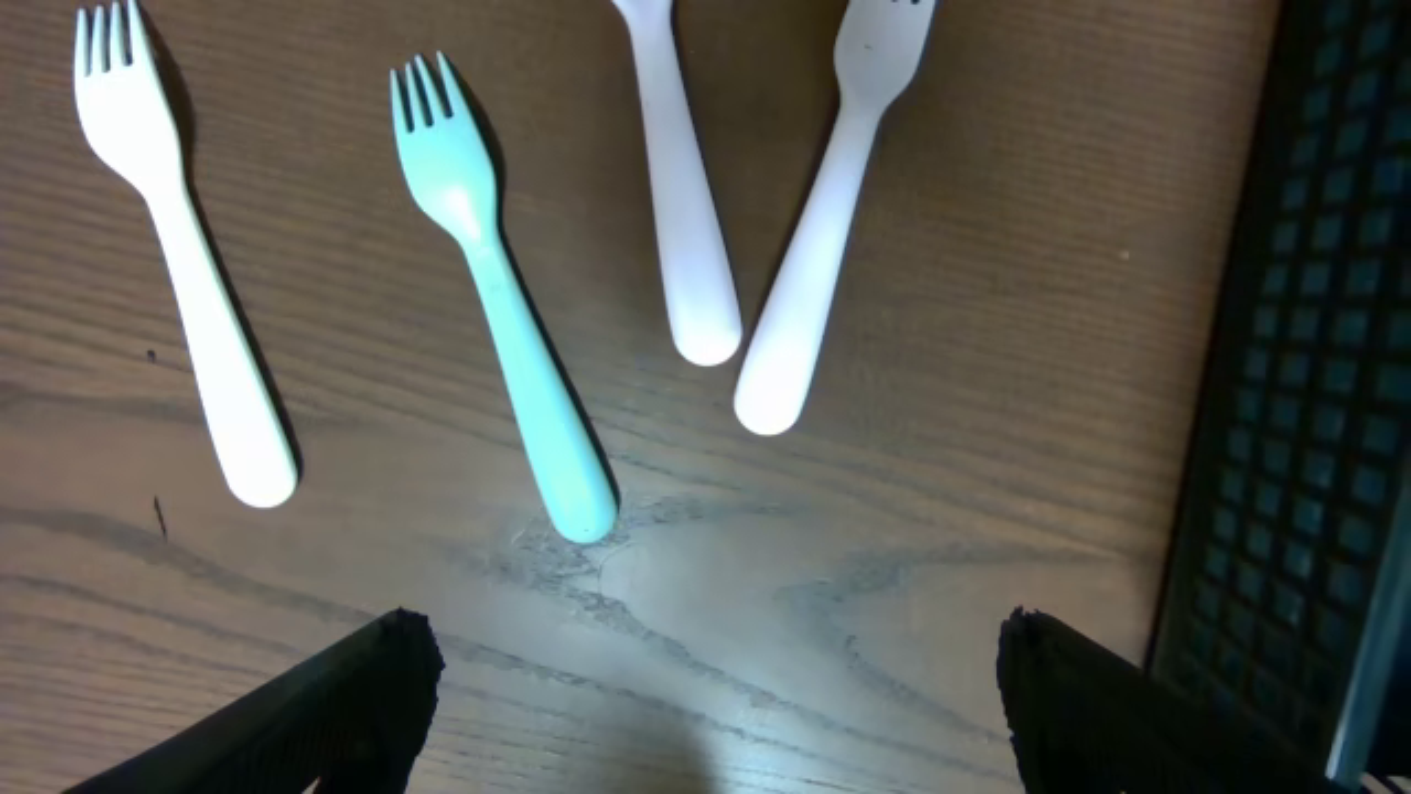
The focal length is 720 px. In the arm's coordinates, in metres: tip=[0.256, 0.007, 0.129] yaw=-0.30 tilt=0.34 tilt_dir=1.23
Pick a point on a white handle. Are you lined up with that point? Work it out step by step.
White handle: pixel (777, 376)
Spot straight below the gripper: (702, 449)
Error right in the image ≈ 0.024 m
Error up in the image ≈ 0.025 m
Image right, in the arm's axes = (cos(yaw), sin(yaw)) = (cos(-0.30), sin(-0.30)) = (0.955, -0.296)
Image up, in the arm's axes = (-sin(yaw), cos(yaw)) = (0.296, 0.955)
Move = error right × image right + error up × image up = 0.024 × (0.955, -0.296) + 0.025 × (0.296, 0.955) = (0.030, 0.017) m
New position = tip + move = (0.256, 0.007) + (0.030, 0.017) = (0.286, 0.024) m
Distance to move = √(0.030² + 0.017²) = 0.034 m
Lined up (within 0.02 m)? 0.034 ≥ 0.02, so no
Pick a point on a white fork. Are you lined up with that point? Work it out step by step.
White fork: pixel (124, 113)
Spot straight below the gripper: (702, 449)
Error right in the image ≈ -0.173 m
Error up in the image ≈ 0.102 m
Image right, in the arm's axes = (cos(yaw), sin(yaw)) = (cos(-0.30), sin(-0.30)) = (0.955, -0.296)
Image up, in the arm's axes = (-sin(yaw), cos(yaw)) = (0.296, 0.955)
Move = error right × image right + error up × image up = -0.173 × (0.955, -0.296) + 0.102 × (0.296, 0.955) = (-0.135, 0.149) m
New position = tip + move = (0.256, 0.007) + (-0.135, 0.149) = (0.121, 0.156) m
Distance to move = √((-0.135)² + 0.149²) = 0.201 m
Lined up (within 0.02 m)? 0.201 ≥ 0.02, so no
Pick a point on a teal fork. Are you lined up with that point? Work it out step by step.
Teal fork: pixel (448, 168)
Spot straight below the gripper: (702, 449)
Error right in the image ≈ -0.076 m
Error up in the image ≈ 0.086 m
Image right, in the arm's axes = (cos(yaw), sin(yaw)) = (cos(-0.30), sin(-0.30)) = (0.955, -0.296)
Image up, in the arm's axes = (-sin(yaw), cos(yaw)) = (0.296, 0.955)
Move = error right × image right + error up × image up = -0.076 × (0.955, -0.296) + 0.086 × (0.296, 0.955) = (-0.047, 0.105) m
New position = tip + move = (0.256, 0.007) + (-0.047, 0.105) = (0.209, 0.112) m
Distance to move = √((-0.047)² + 0.105²) = 0.115 m
Lined up (within 0.02 m)? 0.115 ≥ 0.02, so no
